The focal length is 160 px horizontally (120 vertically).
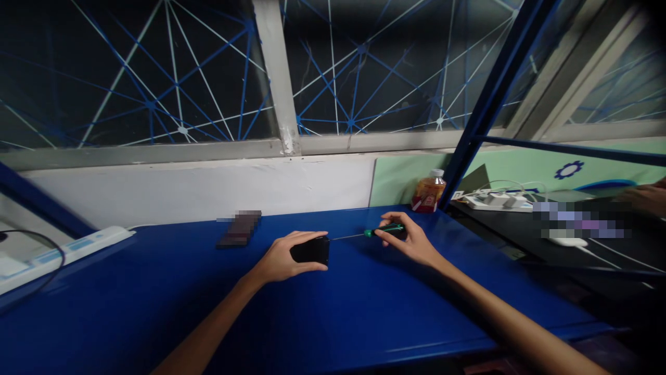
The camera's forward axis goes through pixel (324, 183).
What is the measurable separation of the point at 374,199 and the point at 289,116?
1.414ft

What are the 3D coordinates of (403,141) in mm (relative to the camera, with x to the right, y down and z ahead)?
(274, -191, 552)

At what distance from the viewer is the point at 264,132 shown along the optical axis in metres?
0.469

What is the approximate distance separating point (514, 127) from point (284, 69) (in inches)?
30.70

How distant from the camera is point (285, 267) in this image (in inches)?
9.92

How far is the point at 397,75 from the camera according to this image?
44.2cm

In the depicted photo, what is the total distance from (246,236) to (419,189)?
0.526 meters

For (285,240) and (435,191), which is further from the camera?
(435,191)

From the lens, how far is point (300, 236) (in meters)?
0.296

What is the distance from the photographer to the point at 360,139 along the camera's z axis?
534 mm

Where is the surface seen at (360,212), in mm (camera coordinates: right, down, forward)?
(131, 134, 578)

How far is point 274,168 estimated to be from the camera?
1.457ft

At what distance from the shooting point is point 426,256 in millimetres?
266

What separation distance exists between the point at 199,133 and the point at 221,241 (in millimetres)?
394

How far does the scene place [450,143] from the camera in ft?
1.853

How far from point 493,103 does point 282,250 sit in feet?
2.002

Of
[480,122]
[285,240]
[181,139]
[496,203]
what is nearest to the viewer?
[285,240]

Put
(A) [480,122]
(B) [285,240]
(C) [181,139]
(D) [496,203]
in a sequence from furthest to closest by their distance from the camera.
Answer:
1. (D) [496,203]
2. (C) [181,139]
3. (A) [480,122]
4. (B) [285,240]

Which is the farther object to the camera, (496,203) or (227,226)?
(496,203)

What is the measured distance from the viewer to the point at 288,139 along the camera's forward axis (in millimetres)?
467

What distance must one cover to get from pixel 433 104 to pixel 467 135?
184 millimetres

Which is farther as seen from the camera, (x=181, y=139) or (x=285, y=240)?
(x=181, y=139)

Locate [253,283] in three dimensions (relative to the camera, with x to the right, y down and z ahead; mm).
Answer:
(-106, 197, 241)
